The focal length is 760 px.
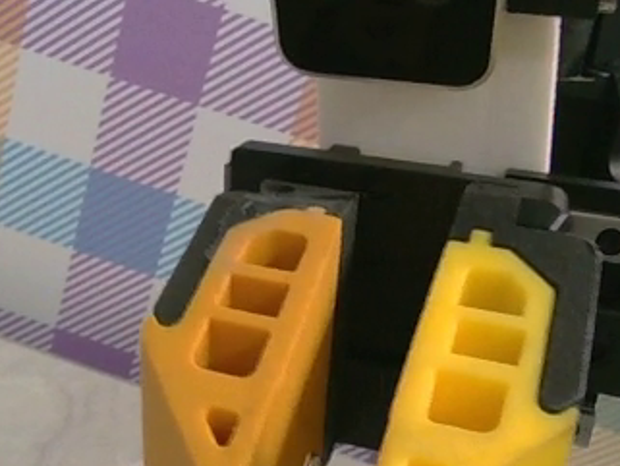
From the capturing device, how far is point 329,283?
131 millimetres

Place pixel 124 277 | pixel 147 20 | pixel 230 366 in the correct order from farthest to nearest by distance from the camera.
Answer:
pixel 124 277 > pixel 147 20 > pixel 230 366

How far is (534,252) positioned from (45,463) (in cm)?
51.1

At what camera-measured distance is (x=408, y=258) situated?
15.9 cm

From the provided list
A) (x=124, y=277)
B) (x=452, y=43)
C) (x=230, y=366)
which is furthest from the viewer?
(x=124, y=277)

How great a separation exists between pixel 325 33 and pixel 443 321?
0.06m

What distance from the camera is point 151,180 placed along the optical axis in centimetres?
73.3

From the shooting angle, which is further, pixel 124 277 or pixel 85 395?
pixel 124 277

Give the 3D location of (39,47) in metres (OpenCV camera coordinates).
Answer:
(-0.252, -0.172, 0.713)

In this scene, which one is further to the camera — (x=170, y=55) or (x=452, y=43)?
(x=170, y=55)

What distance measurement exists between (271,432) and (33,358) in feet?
2.08

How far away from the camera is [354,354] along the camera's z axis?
0.557 ft

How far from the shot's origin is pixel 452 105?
15.6 centimetres

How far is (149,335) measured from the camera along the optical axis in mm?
118

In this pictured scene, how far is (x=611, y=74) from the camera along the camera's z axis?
221 millimetres

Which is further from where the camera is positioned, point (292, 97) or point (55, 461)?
point (292, 97)

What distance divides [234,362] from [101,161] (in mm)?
648

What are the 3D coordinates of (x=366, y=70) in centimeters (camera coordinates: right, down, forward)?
(1.1, -3.2, 15.1)

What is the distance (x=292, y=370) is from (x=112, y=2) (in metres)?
0.65

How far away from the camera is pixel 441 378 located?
111mm

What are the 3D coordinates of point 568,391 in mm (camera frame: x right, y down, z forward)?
(37, 23, 107)

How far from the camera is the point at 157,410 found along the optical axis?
11.2 cm
